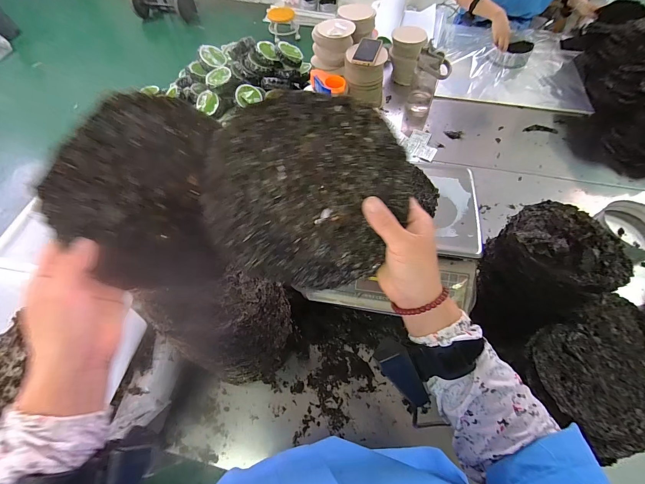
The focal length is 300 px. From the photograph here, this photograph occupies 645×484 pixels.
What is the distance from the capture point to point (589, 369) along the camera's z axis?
52.6 cm

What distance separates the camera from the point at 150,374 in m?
0.561

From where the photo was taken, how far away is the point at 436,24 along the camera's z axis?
1.635 m

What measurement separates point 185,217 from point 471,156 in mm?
1159

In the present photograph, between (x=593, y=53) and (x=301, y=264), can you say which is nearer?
(x=301, y=264)

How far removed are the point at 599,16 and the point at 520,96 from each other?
19.50 inches

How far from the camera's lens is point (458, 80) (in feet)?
4.790

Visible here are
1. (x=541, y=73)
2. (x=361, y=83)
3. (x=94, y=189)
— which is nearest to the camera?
(x=94, y=189)

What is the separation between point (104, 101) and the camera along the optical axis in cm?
26.2

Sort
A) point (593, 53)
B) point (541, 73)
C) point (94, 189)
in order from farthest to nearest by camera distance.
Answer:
point (541, 73), point (593, 53), point (94, 189)

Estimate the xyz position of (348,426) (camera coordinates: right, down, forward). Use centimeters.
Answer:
(5.8, 42.1, 67.4)

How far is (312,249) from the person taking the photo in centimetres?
29.6

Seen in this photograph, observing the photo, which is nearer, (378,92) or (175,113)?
(175,113)

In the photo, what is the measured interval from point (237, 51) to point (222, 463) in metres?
2.073

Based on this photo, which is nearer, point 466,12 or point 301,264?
point 301,264

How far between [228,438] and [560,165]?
56.34 inches

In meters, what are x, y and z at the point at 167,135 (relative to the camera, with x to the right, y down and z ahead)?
(-0.152, -0.104, 0.289)

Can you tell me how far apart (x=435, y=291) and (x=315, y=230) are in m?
0.130

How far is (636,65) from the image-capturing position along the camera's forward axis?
3.602 feet

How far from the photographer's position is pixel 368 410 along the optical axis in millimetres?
690

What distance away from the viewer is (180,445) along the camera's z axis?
0.665 m

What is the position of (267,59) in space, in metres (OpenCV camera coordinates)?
(-0.352, -1.161, 1.876)

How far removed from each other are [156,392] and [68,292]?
0.414 meters
